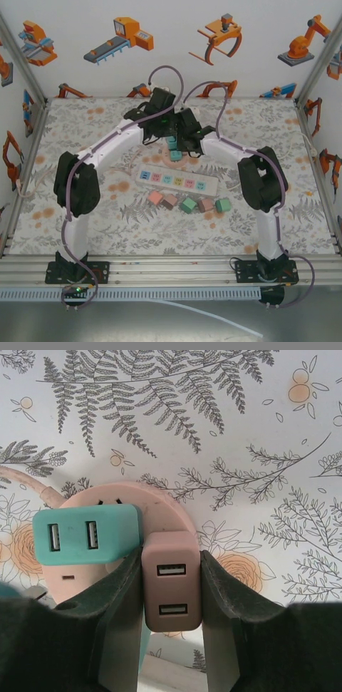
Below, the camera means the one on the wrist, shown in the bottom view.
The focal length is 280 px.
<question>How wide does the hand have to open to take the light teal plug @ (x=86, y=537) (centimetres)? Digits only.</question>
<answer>2.5</answer>
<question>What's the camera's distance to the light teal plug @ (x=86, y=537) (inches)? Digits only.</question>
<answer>4.8</answer>
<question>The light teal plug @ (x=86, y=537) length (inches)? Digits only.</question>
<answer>2.0</answer>
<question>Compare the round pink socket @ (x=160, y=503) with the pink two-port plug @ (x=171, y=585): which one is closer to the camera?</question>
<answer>pink two-port plug</answer>
